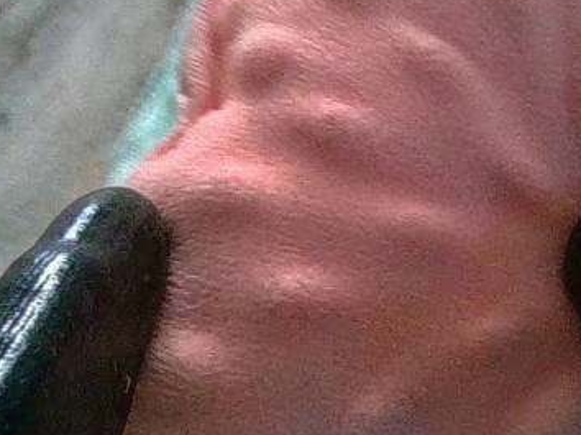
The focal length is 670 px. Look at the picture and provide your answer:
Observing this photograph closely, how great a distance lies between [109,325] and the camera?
0.080 meters

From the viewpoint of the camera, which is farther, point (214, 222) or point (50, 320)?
point (214, 222)

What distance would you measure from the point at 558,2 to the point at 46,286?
0.082 m

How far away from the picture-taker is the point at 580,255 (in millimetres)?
94

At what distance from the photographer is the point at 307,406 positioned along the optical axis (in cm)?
9.2

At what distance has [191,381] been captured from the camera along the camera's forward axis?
0.300 ft

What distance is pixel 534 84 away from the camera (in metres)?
0.099

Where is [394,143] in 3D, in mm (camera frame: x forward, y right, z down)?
(96, 15, -11)

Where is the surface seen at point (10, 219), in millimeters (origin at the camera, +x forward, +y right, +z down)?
(500, -204, 1)

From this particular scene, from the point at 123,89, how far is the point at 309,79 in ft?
1.569

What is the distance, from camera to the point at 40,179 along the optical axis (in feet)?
1.680

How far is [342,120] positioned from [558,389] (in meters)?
0.051

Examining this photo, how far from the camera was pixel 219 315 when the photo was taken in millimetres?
93

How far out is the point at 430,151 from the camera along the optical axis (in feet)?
0.316

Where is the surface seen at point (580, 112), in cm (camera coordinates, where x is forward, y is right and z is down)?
(9.9, 4.4, -1.6)

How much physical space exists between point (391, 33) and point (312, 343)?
0.047m

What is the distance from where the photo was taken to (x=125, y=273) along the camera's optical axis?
0.278 ft

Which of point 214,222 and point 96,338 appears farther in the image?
point 214,222

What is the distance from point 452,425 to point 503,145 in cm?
4.2

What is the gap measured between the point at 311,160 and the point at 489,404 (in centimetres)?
4.4

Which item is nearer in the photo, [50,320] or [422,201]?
[50,320]
